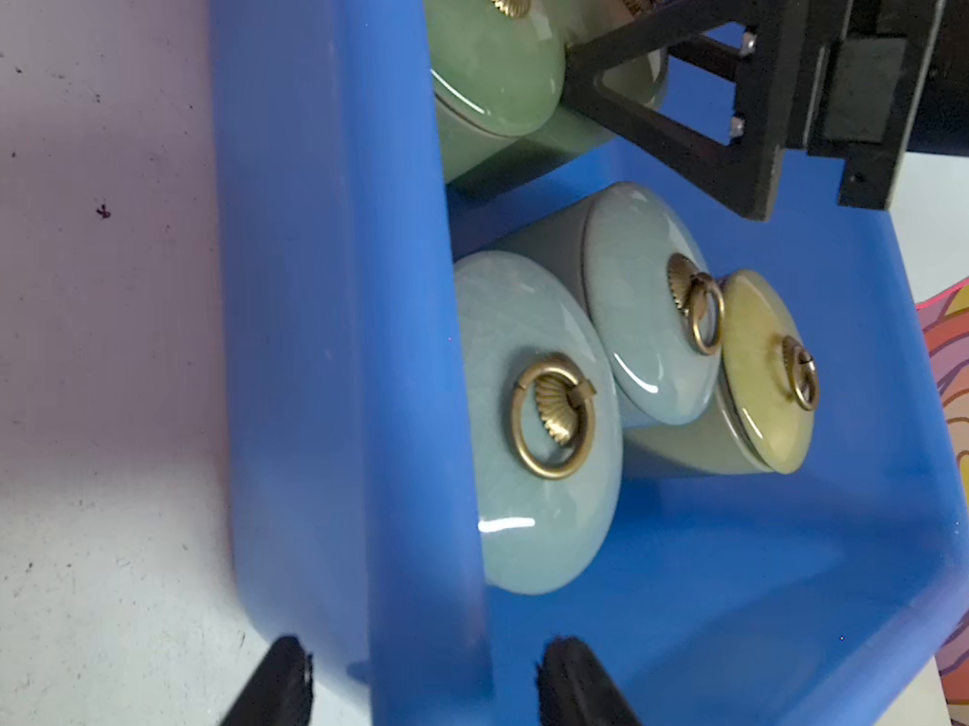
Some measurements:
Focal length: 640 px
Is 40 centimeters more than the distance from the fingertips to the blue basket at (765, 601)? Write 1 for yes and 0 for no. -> 1
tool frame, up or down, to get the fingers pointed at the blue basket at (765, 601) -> down
